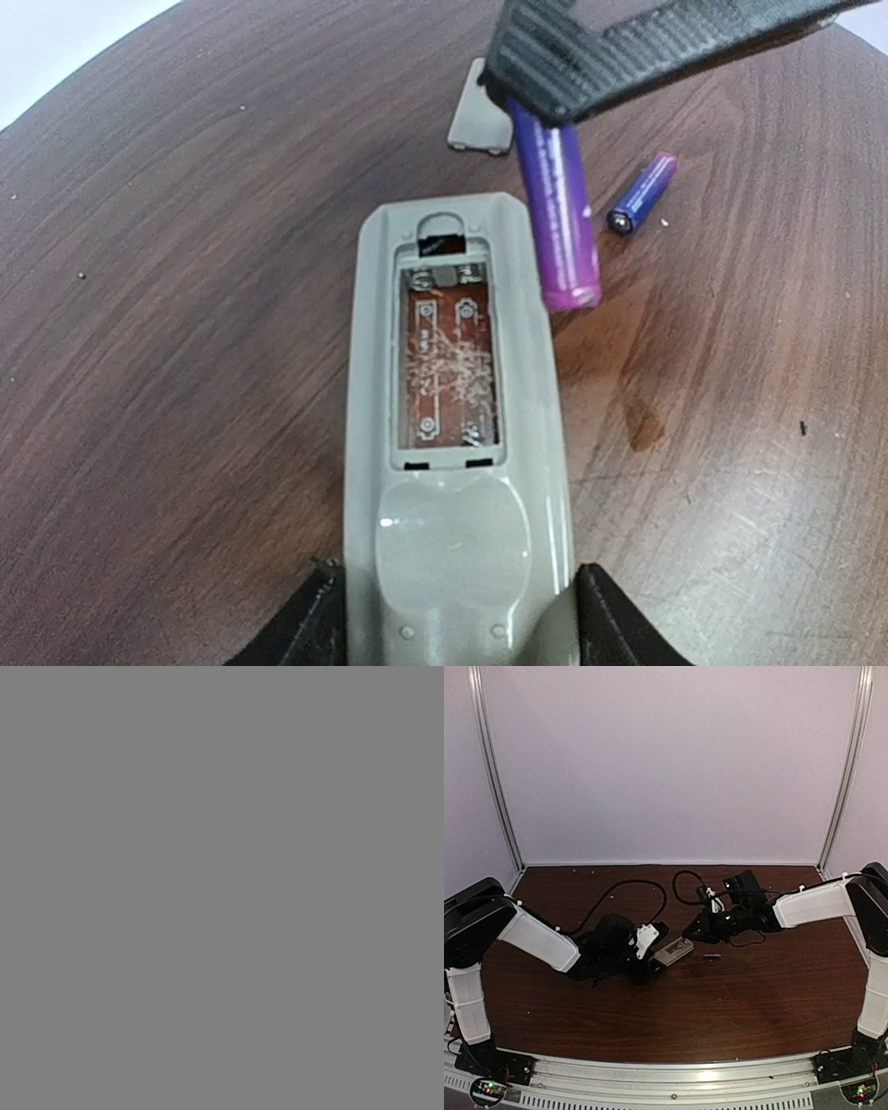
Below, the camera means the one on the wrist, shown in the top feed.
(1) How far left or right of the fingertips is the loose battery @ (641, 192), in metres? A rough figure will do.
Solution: 0.06 m right.
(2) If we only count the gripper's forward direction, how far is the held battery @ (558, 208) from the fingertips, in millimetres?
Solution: 9 mm.
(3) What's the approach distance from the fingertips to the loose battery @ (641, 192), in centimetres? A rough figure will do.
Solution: 9 cm.
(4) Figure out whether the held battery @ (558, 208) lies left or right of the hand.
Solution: Right.
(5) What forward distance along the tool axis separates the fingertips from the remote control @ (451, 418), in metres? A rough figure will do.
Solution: 0.02 m.
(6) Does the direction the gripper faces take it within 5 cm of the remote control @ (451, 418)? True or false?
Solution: True.
